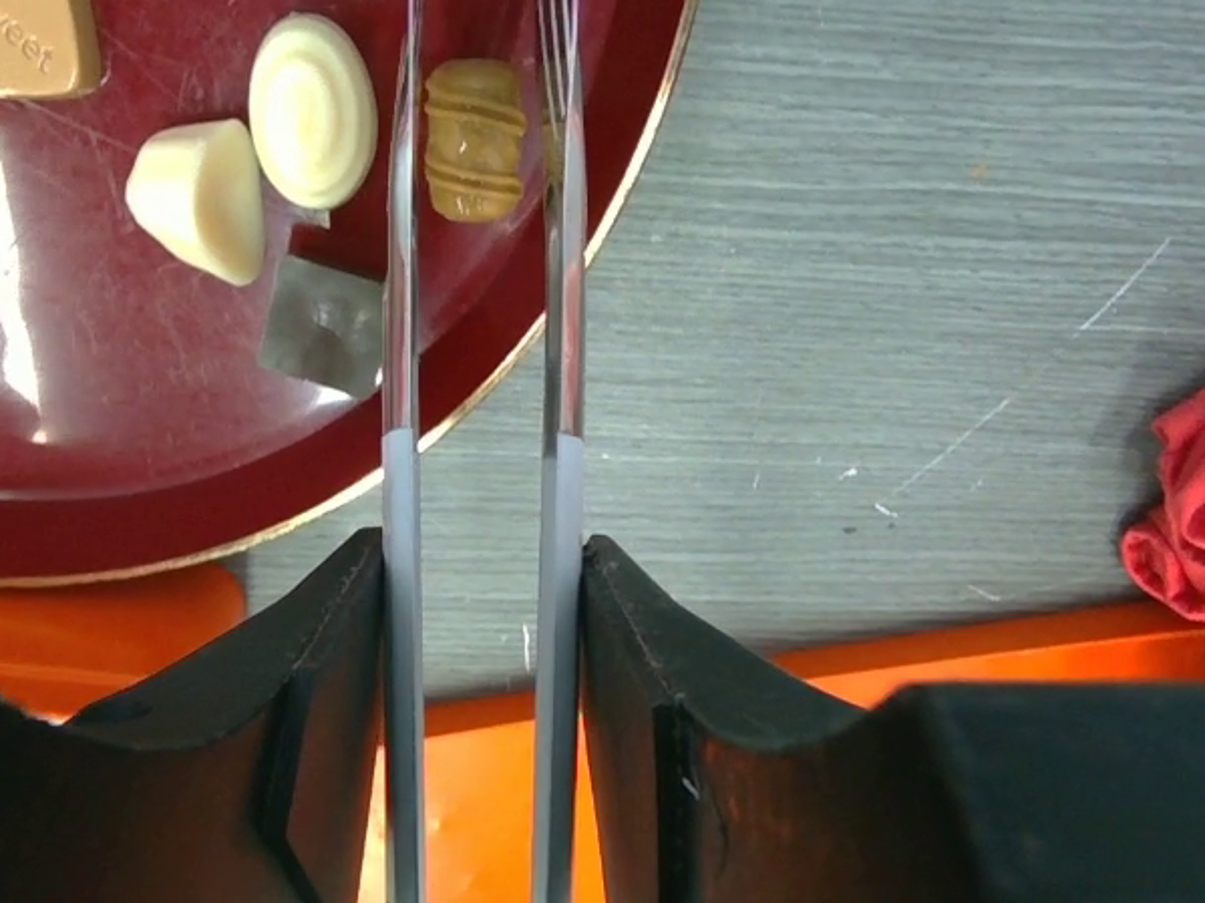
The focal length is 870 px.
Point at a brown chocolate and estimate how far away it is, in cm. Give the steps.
Position in the image: (473, 109)
Edge pixels: (475, 59), (475, 220)
Span in the image = 220 - 59 = 161 px
Actual span: about 3.2 cm
Depth = focal length * actual span / span in the image = 870 * 3.2 / 161 = 17.3 cm
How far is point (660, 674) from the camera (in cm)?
8.5
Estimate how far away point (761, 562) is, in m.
0.250
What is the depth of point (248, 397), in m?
0.214
